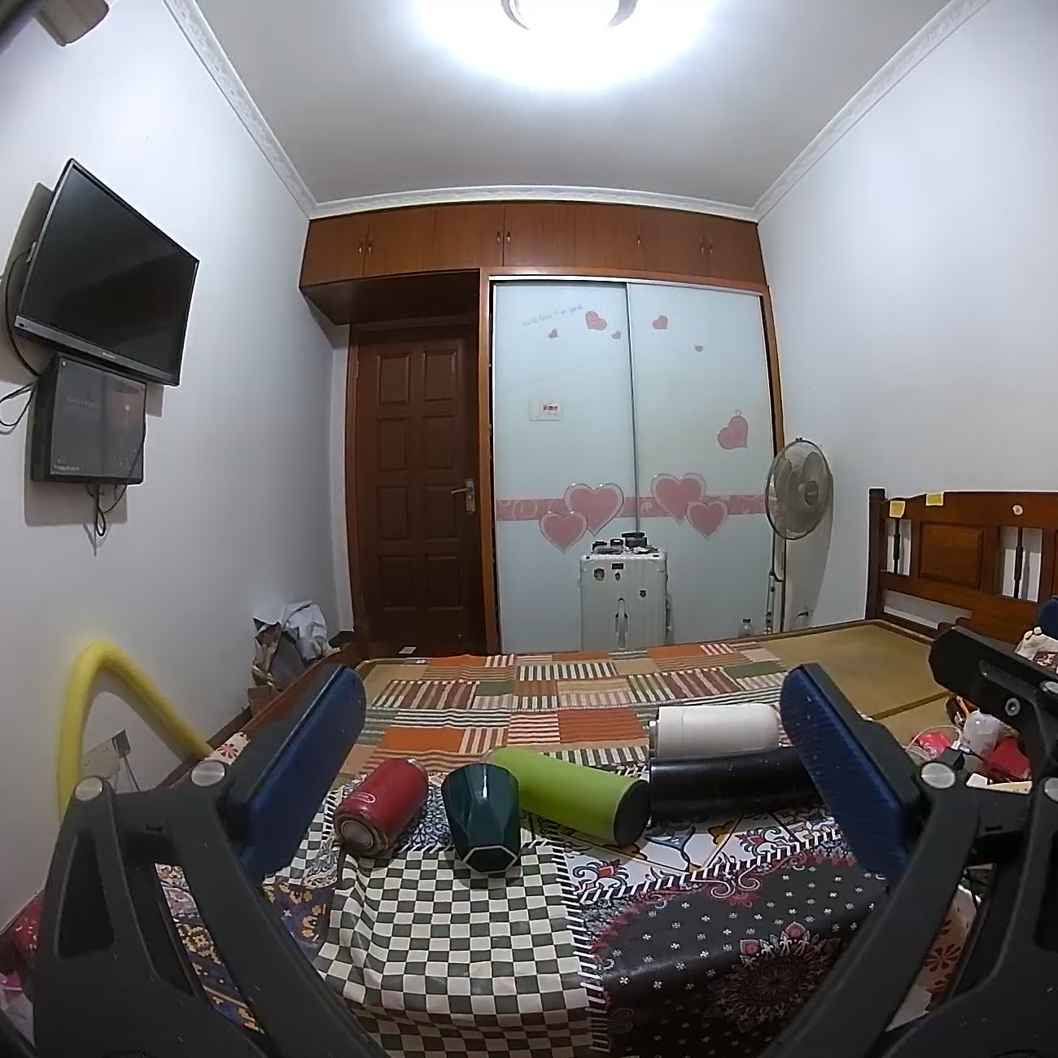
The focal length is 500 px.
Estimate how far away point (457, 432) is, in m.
2.91
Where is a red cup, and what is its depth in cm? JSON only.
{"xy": [378, 805], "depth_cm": 37.0}
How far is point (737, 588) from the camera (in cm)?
250.0
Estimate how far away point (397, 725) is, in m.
1.04
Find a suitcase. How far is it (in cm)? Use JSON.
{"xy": [623, 598], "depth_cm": 206.3}
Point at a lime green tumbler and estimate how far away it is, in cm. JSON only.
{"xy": [573, 794], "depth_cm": 40.4}
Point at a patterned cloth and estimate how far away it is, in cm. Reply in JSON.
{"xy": [491, 935], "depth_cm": 26.7}
